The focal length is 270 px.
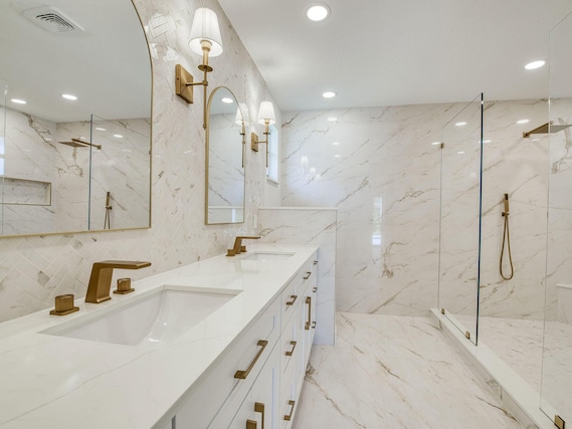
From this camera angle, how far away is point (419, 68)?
2.46m

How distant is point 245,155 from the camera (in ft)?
7.45

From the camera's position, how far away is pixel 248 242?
2484mm

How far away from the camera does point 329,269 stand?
253 cm

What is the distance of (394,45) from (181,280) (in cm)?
227

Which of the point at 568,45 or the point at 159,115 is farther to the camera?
the point at 568,45

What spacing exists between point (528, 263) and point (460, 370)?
5.65 ft

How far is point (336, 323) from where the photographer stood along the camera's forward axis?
10.0ft

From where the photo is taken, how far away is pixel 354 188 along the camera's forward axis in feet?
11.1

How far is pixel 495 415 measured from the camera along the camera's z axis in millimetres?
1661

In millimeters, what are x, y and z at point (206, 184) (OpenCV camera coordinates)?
(-467, -178, 1628)

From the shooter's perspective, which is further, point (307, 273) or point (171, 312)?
point (307, 273)

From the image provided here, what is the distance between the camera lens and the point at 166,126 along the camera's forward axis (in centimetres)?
124

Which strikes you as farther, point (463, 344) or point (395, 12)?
point (463, 344)

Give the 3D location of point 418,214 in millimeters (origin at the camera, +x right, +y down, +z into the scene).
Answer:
(1583, 0, 3256)

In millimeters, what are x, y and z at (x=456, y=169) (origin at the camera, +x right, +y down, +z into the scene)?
(1896, -501, 3024)

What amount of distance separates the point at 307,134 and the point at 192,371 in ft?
10.9

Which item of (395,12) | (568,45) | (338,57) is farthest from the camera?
(338,57)

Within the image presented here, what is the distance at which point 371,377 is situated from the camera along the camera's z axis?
202 centimetres

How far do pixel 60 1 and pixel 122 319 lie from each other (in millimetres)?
928

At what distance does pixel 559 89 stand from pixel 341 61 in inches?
59.0

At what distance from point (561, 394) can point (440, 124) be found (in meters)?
2.71

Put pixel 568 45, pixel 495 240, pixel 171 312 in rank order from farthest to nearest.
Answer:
pixel 495 240, pixel 568 45, pixel 171 312
